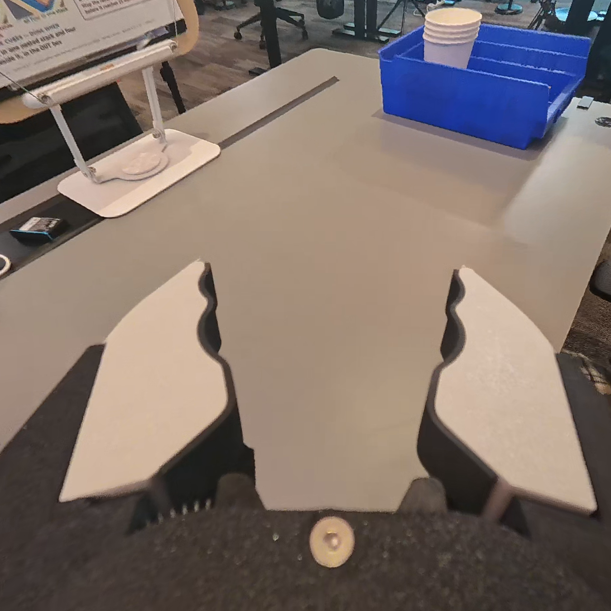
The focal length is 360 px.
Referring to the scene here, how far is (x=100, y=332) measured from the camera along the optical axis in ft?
1.366

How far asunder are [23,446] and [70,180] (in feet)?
2.210

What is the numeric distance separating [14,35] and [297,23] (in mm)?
3509

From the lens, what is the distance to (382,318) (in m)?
0.381

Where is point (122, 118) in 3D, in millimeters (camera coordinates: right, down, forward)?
(-599, -628, 1247)

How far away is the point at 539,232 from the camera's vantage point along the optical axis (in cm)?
42.9

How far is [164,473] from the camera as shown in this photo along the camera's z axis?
6.4 centimetres

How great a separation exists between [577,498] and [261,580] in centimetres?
5.0

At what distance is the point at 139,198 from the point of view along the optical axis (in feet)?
1.841

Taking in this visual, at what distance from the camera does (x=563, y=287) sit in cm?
37.4

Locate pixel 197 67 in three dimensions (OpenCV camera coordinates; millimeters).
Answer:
(-849, -1935, 2950)

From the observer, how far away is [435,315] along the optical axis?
14.73 inches

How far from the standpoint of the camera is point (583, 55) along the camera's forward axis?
0.554 m

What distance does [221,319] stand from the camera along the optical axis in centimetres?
40.7

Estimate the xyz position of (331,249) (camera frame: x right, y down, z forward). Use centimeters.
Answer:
(3.6, -7.3, 45.3)
